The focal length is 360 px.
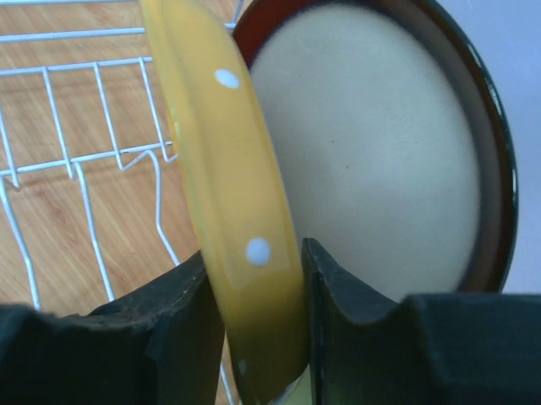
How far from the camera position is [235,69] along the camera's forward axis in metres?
0.113

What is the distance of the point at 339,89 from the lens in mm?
163

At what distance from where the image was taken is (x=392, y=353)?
39 millimetres

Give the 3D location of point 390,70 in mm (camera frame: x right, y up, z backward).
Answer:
(47, 52, -141)

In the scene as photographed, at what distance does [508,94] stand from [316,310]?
22.0cm

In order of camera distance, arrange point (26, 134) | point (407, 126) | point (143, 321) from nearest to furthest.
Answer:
point (143, 321), point (407, 126), point (26, 134)

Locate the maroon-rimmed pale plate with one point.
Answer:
(374,144)

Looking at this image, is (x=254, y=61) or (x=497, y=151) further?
(x=254, y=61)

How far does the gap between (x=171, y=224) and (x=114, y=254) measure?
0.044 metres

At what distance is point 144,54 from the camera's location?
273mm

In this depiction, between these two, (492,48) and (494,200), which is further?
(492,48)

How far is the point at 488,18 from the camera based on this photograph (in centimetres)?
21.6

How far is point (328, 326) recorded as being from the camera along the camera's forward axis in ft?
0.219

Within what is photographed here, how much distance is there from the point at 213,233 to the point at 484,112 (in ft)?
0.305

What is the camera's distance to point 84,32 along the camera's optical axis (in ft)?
0.833

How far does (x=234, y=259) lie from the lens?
0.098m

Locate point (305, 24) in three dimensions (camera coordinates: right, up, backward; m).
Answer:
(0.016, 0.083, -0.167)

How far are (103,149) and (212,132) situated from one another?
0.613 ft
